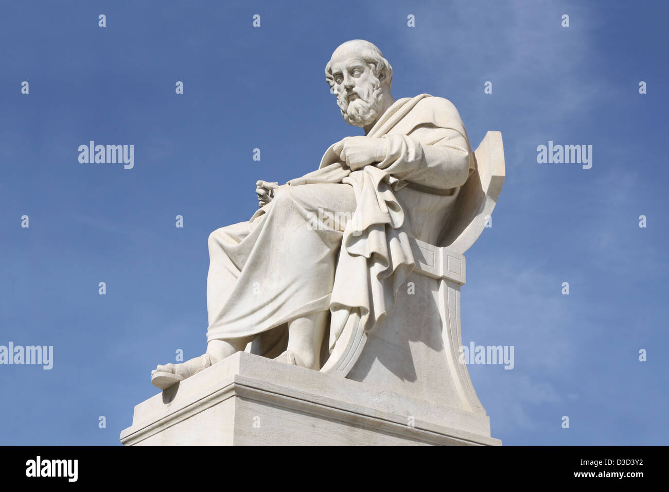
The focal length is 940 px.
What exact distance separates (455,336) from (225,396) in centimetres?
188

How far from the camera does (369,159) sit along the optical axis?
20.4ft

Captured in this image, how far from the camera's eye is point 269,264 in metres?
6.07

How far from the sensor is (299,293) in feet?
19.4

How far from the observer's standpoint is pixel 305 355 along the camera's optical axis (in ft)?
19.1

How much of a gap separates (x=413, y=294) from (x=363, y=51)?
1.86 metres

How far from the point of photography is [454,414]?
5969mm

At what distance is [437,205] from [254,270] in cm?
141

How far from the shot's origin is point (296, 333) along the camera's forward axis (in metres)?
5.87

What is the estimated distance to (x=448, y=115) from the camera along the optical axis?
676cm

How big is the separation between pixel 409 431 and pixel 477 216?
1.76 m

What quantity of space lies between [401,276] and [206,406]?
4.91ft

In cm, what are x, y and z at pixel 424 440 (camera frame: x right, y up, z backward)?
(55, -119, -573)

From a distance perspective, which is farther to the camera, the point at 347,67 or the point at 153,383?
the point at 347,67

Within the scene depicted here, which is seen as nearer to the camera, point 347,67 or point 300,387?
point 300,387

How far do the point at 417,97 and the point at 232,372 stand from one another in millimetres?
2762

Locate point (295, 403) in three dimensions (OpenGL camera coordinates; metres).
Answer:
(-0.22, -0.89, -5.28)

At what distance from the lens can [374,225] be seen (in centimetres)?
588

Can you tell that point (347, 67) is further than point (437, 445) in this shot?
Yes

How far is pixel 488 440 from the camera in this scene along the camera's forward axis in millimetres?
6035

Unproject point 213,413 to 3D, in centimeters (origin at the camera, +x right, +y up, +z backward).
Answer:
(-67, -93, -521)
